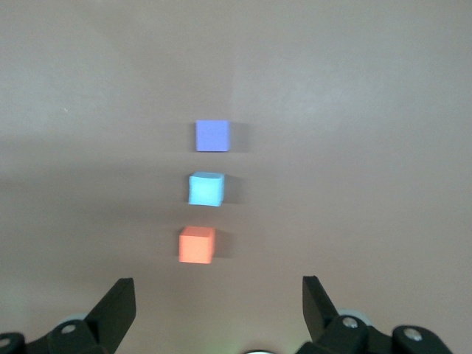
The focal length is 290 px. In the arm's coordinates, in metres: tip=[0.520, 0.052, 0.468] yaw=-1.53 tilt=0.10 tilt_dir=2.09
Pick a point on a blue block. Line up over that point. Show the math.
Blue block: pixel (207, 184)
Going straight down, the gripper lands at: (250, 170)
Offset right in the picture ≈ -0.085 m
Offset up in the picture ≈ -0.022 m
Picture right, in the arm's axes = (cos(yaw), sin(yaw)) = (cos(-1.53), sin(-1.53)) = (0.041, -0.999)
Picture up, in the arm's axes = (-sin(yaw), cos(yaw)) = (0.999, 0.041)
Move = offset right × picture right + offset up × picture up = -0.085 × (0.041, -0.999) + (-0.022) × (0.999, 0.041) = (-0.025, 0.084) m
Goal = tip + move = (0.520, 0.052) + (-0.025, 0.084) = (0.495, 0.136) m
Distance to move = √((-0.025)² + 0.084²) = 0.088 m
Lined up already (within 0.02 m)? 0.088 ≥ 0.02, so no
